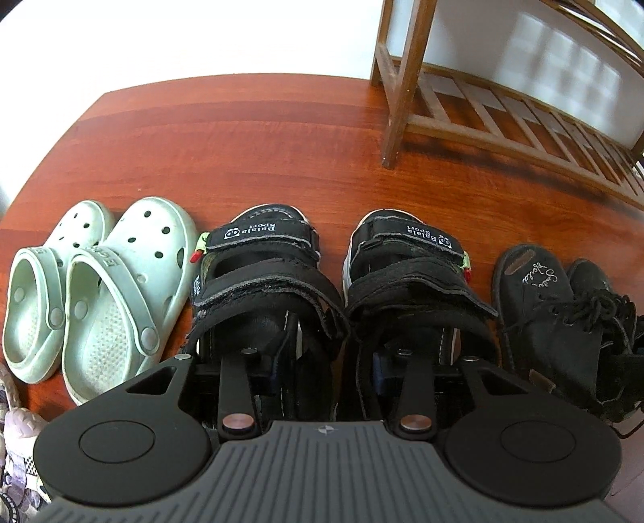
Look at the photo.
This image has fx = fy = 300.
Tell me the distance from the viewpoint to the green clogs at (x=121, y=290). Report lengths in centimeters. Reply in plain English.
Along the camera's viewing axis, the green clogs at (x=121, y=290) is 14.3 centimeters out.
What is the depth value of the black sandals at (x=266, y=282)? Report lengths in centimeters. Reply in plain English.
Measured from the camera, the black sandals at (x=266, y=282) is 11.5 centimeters away.
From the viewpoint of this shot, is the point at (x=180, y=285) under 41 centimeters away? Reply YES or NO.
YES
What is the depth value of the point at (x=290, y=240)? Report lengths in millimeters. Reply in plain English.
Relative to the camera, the point at (x=290, y=240) sits at a depth of 171 millimeters.
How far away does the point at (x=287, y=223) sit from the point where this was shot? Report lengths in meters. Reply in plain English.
The estimated depth of the point at (x=287, y=223) from the camera is 0.177 meters.
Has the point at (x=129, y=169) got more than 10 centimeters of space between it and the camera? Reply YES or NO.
YES
